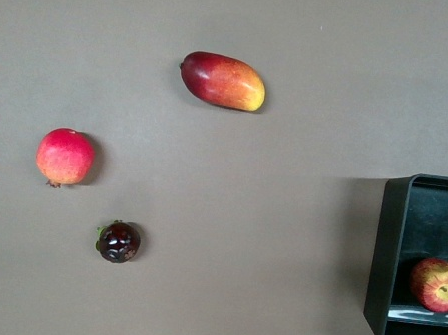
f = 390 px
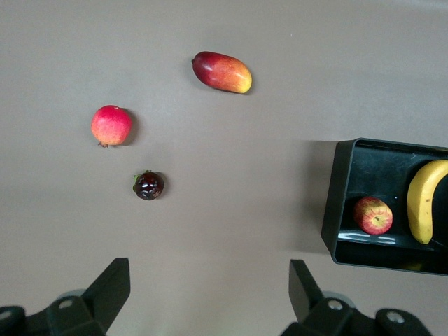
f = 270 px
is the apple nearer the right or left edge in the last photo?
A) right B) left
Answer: A
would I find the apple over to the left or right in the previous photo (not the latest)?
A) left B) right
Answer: B
